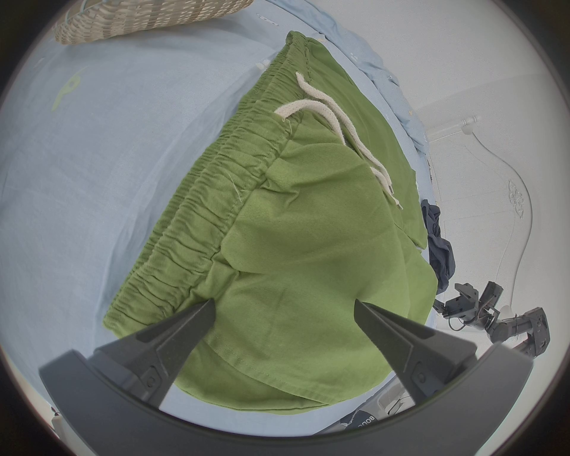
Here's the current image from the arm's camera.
How far does the camera sit from point x=279, y=306? No need to be exact. -> 8 cm
Say whether point x=368, y=147 is located less than 8 cm from the camera that shot this. -> no
Point x=311, y=210 is how far from the camera? No need to be exact. -> 8 cm
What's the range from the camera to point x=220, y=140? No need to be exact. -> 9 cm
I want to know how far point x=169, y=132 is from the camera. No need to be exact. -> 7 cm
4 cm: is point x=205, y=275 farther than that from the camera? -> yes
camera to point x=195, y=137 distance pls
No need to be exact. -> 8 cm
